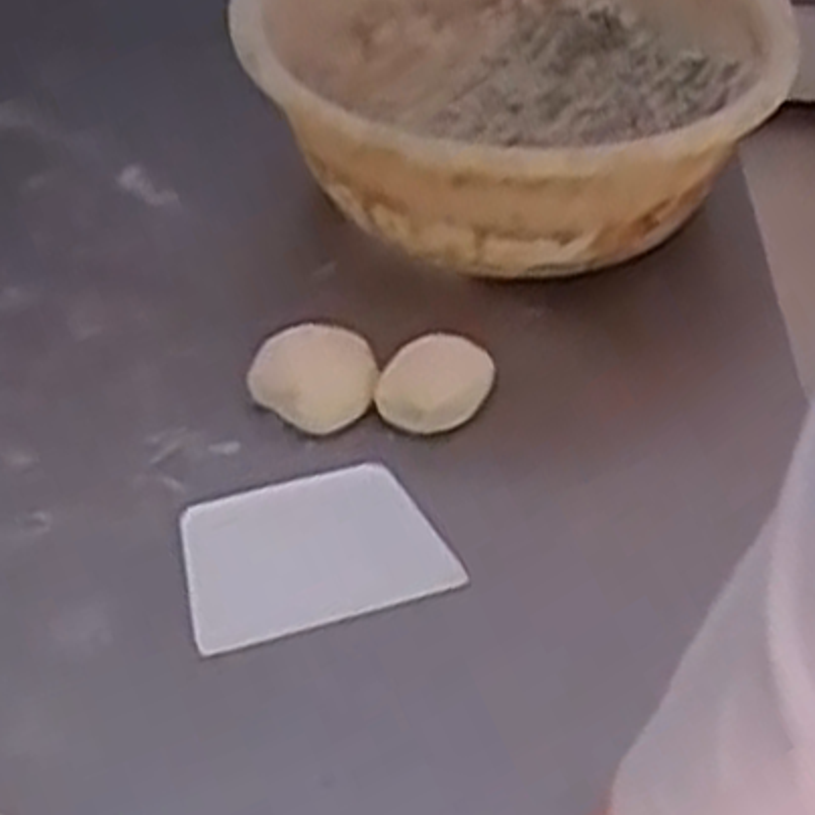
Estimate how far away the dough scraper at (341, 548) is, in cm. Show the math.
Edge pixels: (191, 630), (458, 558)
Real size ≈ 14.0 cm
Apparent size = √((458 − 191)² + (630 − 558)²) = 277 px
Focal length ≈ 1570 px
Depth = focal length × real size / apparent size = 1570 × 14.0 / 277 = 79.4 cm
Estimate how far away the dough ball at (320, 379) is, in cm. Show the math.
Edge pixels: (245, 380), (377, 379)
Real size ≈ 7.2 cm
Apparent size = √((377 − 245)² + (380 − 379)²) = 132 px
Depth = focal length × real size / apparent size = 1570 × 7.2 / 132 = 85.6 cm
